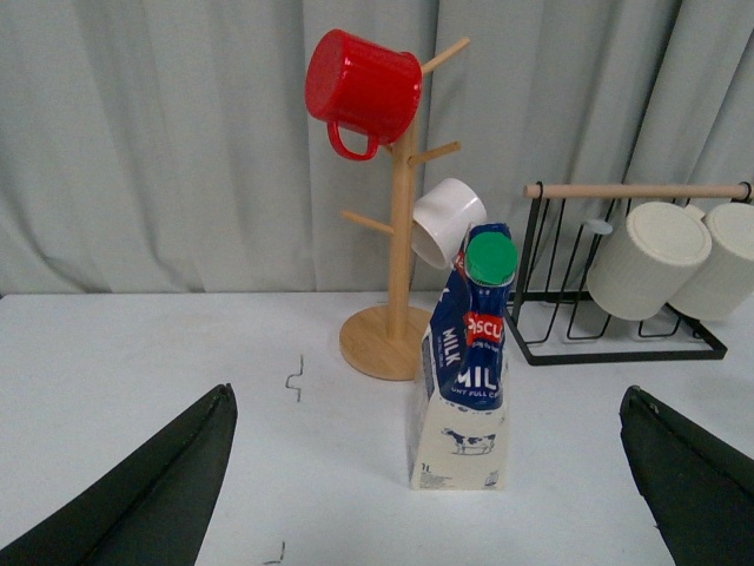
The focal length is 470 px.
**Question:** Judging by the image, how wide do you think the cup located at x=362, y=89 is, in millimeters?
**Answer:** 88 millimeters

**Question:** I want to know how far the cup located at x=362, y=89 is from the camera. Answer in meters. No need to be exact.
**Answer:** 0.33 meters

